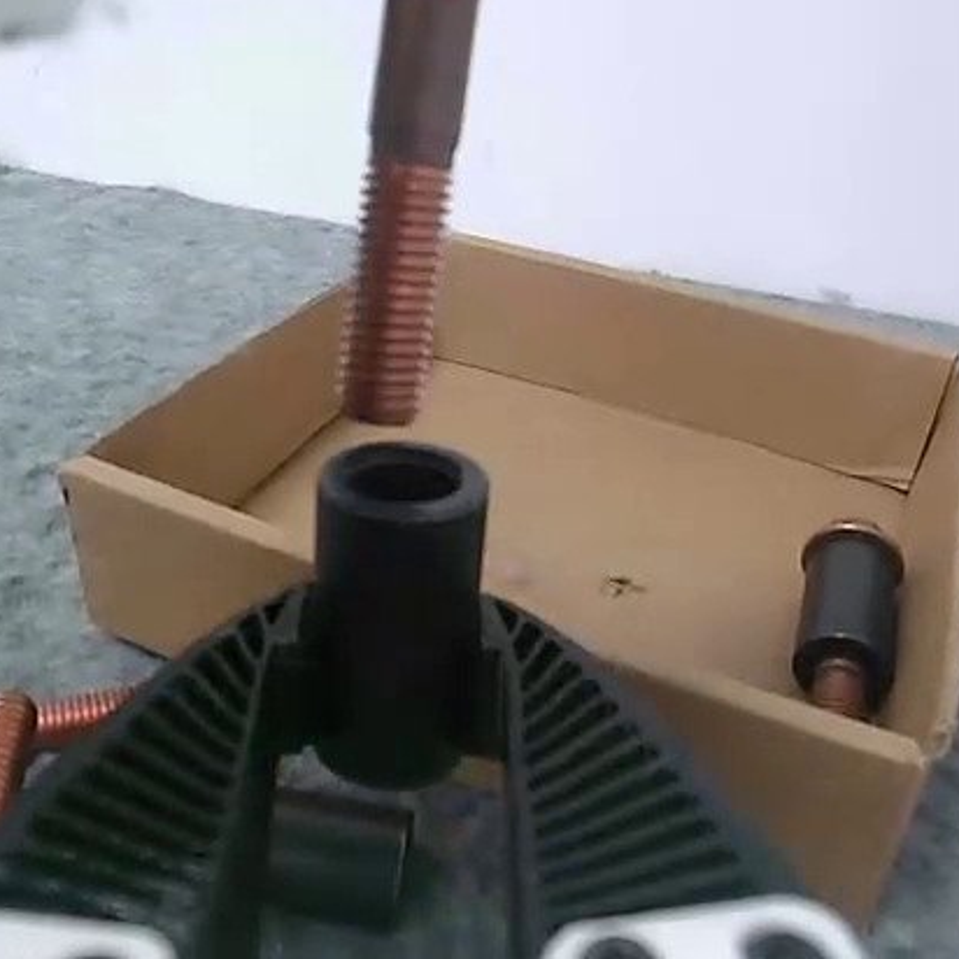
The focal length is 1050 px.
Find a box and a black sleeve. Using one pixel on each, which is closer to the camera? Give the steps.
Box: at (715, 727), depth ≈ 15.1 cm
Black sleeve: at (401, 590), depth ≈ 10.6 cm
Comparison: 10.6 < 15.1
Answer: black sleeve
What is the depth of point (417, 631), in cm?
10.8
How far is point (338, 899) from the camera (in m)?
0.154
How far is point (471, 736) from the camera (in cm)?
11.5
